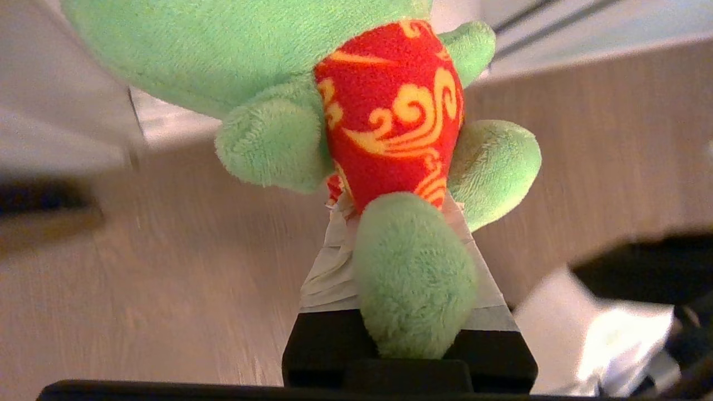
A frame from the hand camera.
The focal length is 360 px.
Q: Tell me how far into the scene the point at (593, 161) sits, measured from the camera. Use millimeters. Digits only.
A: 1151
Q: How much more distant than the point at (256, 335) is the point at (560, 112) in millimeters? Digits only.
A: 313
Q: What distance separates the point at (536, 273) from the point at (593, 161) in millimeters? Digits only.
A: 428
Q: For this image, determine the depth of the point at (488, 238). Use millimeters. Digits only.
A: 996
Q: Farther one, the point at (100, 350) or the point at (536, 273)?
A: point at (536, 273)
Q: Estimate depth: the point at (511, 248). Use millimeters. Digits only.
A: 1021
